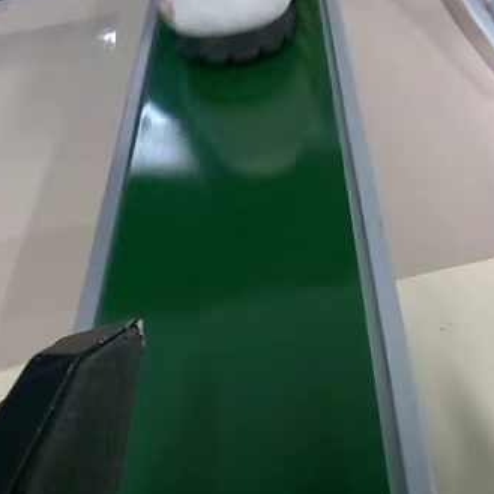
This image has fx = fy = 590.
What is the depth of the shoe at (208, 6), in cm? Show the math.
Real span ≈ 5.9 cm
Edges: (158, 6), (293, 6)
Apparent span = 293 − 158 = 135 px
Distance = focal length × real span ÷ apparent span = 590 × 5.9 ÷ 135 = 25.8 cm
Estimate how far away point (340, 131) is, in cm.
20.6
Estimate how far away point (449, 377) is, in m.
0.208
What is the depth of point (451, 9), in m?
0.373
